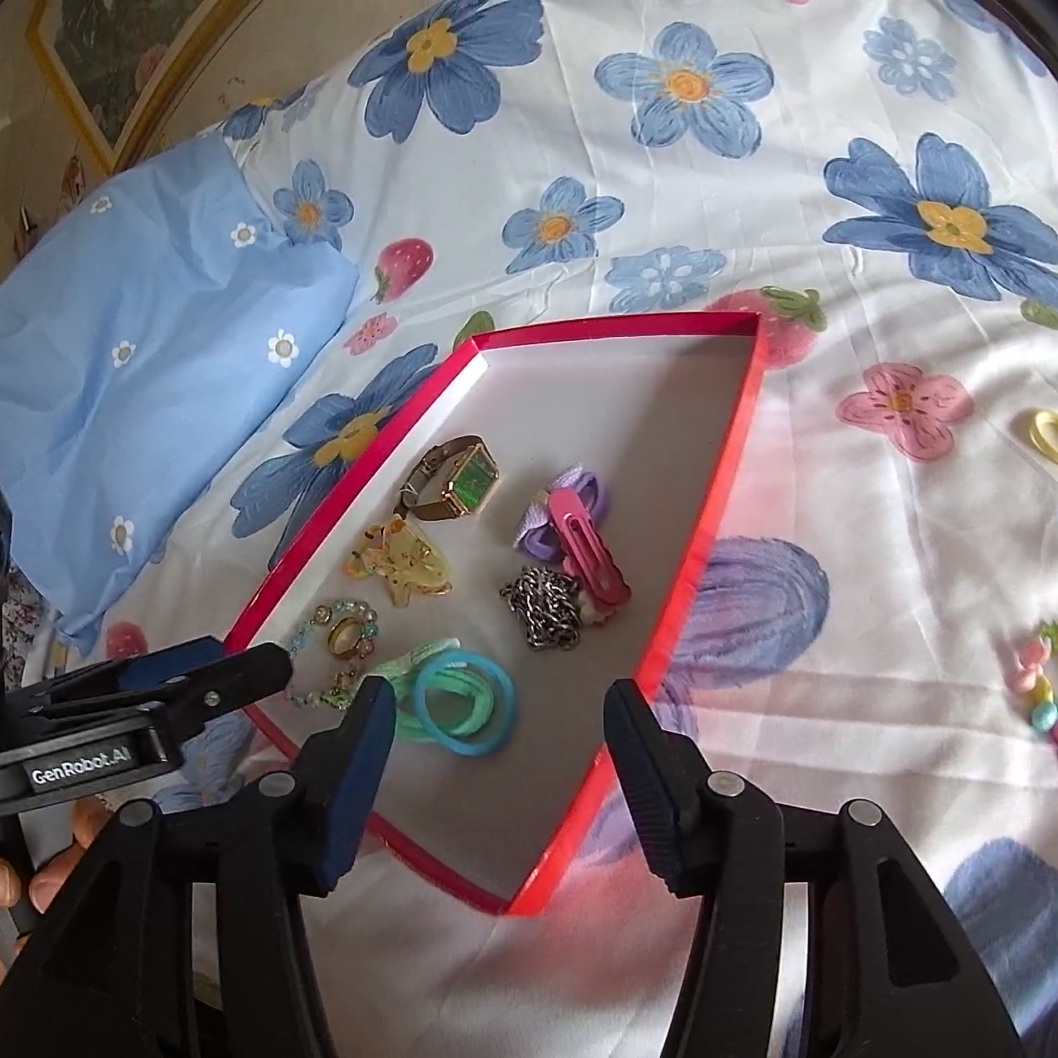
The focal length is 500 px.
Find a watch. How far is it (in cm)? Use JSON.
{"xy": [473, 475], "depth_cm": 25.9}
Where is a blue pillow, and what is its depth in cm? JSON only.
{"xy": [160, 321], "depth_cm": 60.4}
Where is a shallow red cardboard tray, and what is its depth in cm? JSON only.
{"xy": [540, 354], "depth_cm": 32.3}
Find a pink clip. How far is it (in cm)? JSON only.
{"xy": [590, 560], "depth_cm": 19.1}
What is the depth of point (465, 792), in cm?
16.4
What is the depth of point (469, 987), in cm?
11.0
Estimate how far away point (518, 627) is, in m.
0.203
